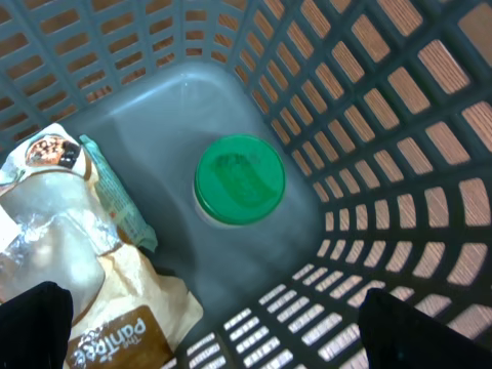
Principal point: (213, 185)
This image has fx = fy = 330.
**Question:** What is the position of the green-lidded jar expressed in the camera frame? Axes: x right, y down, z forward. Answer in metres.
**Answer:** 0.019, 0.000, 0.241

